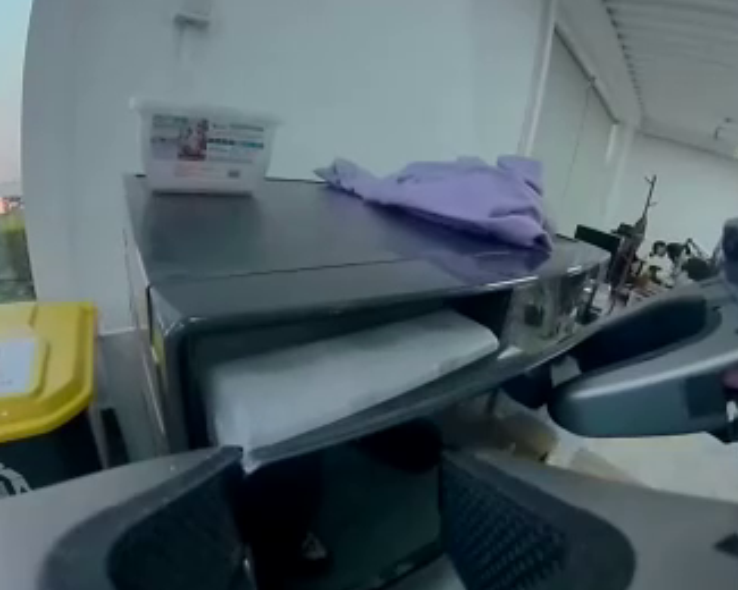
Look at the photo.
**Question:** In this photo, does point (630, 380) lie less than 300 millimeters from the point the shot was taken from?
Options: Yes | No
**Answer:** Yes

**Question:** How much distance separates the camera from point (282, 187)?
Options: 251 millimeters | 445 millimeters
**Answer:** 445 millimeters

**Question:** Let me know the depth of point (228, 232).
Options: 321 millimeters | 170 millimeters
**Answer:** 170 millimeters

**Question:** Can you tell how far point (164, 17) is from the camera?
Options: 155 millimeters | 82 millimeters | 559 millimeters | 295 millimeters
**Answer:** 559 millimeters

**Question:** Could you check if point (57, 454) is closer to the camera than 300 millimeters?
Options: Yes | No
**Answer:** No

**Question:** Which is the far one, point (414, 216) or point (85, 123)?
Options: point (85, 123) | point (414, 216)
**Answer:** point (85, 123)

